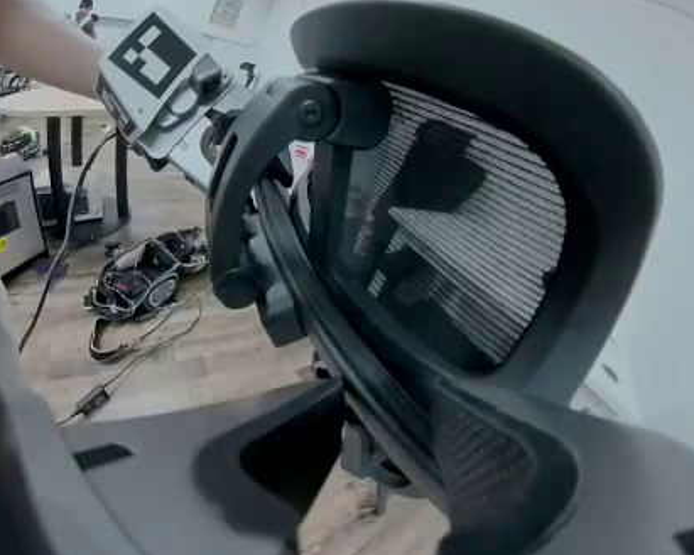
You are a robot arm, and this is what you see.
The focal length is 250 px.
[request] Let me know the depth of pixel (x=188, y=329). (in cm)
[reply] about 106.2 cm
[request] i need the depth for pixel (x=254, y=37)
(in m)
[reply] about 3.373 m
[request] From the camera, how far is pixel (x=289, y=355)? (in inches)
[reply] about 46.0 in
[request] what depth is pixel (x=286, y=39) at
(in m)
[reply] about 2.541 m
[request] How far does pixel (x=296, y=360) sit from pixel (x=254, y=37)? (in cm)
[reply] about 535.5 cm
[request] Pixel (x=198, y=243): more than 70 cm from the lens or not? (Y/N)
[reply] Y
